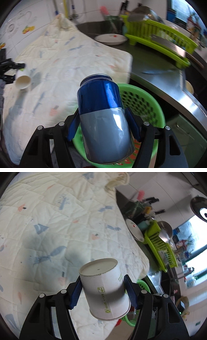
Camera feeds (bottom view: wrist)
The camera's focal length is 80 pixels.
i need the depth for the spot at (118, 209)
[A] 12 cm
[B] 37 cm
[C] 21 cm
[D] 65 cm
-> [B]
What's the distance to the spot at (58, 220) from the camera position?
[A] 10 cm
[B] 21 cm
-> [B]
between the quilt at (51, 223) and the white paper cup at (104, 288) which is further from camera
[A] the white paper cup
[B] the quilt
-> [B]
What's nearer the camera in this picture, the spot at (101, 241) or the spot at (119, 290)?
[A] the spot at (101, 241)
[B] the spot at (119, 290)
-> [B]
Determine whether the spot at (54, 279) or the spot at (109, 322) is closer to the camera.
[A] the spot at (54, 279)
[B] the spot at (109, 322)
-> [A]
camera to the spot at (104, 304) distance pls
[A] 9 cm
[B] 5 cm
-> [A]
